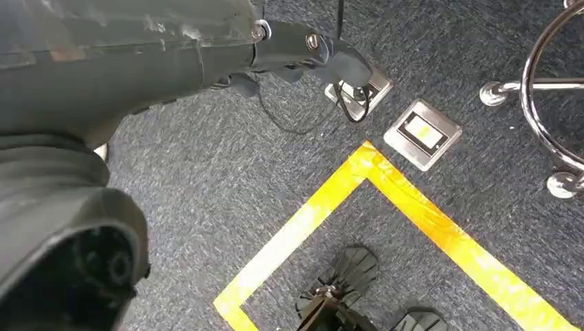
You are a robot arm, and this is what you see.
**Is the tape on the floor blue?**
No, it's yellow-orange.

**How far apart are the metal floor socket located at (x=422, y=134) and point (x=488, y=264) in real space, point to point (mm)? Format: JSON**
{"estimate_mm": 285}

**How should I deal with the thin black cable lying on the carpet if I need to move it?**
Lift it gently and keep it slack so you don't yank on whatever it's connected to.

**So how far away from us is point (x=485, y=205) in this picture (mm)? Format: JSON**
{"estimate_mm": 585}

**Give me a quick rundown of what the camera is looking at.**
It's a downward view of a dark grey carpeted floor with tape marking out an angular outline. Dark robot-like parts fill the left side, and black gripper fingers poke in at the bottom. There are also square metal plates set in the floor, a black cable and some shiny tubular metal legs on the right.

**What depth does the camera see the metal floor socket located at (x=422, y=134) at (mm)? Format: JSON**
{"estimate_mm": 632}

